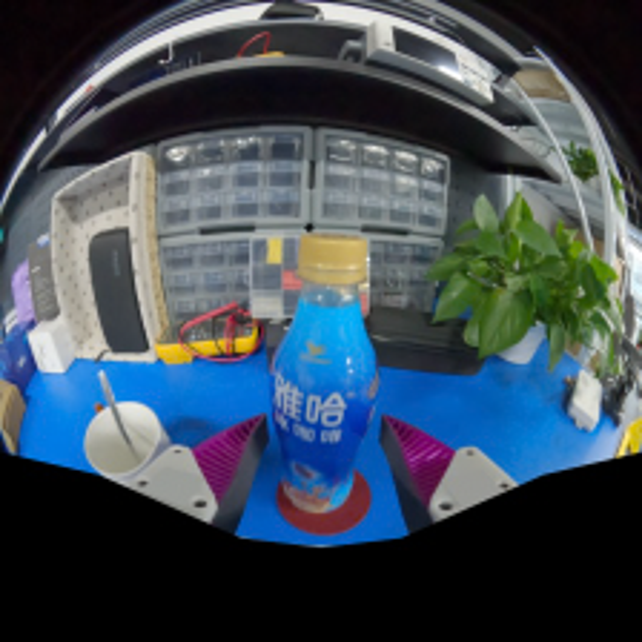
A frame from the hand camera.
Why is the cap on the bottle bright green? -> The cap isn't green; it is a gold or tan colour.
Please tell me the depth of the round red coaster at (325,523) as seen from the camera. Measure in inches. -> 6 inches
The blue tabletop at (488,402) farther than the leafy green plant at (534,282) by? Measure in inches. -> 3 inches
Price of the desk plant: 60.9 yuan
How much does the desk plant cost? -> 60.9 yuan
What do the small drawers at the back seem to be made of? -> Clear plastic
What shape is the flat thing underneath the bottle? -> It is round, like a flat disc.
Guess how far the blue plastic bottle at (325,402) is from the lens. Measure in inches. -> 4 inches
